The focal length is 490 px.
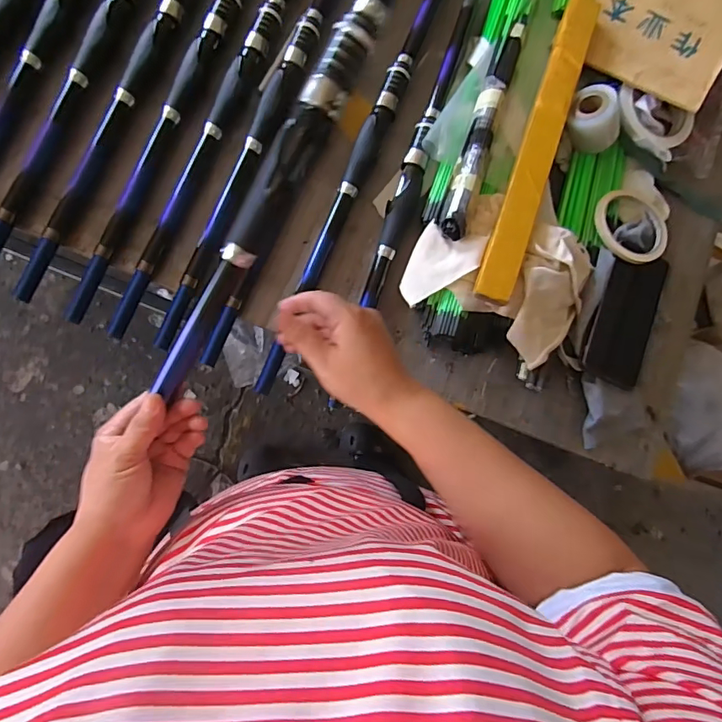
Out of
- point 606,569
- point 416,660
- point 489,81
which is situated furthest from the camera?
point 489,81

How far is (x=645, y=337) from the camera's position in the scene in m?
0.566

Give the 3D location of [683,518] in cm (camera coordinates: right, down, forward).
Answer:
(95.4, 46.6, 146.2)

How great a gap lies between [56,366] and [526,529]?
1.276m

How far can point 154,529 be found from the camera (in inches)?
14.44

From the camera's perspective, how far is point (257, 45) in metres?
0.548

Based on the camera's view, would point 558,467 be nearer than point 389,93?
No

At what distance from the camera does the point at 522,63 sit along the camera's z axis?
0.592 meters

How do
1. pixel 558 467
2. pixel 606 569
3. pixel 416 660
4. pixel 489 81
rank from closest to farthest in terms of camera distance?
1. pixel 416 660
2. pixel 606 569
3. pixel 489 81
4. pixel 558 467

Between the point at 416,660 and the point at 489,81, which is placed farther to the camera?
the point at 489,81

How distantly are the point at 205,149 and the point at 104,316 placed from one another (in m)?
0.880

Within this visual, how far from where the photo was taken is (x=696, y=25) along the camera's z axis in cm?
58.7

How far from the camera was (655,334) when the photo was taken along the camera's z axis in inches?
22.74

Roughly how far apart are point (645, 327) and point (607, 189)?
0.171 meters

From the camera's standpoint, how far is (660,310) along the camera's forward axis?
1.923ft

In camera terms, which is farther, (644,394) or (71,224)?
(644,394)

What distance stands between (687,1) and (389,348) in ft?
1.982

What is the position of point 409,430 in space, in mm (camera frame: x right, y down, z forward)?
(36, 52, 363)

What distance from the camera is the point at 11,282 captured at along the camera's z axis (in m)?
1.198

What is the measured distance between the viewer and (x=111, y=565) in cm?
34.5

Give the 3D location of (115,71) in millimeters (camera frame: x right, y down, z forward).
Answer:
(-269, -318, 525)

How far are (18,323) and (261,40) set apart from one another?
1076mm

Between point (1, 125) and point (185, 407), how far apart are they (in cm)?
41.3
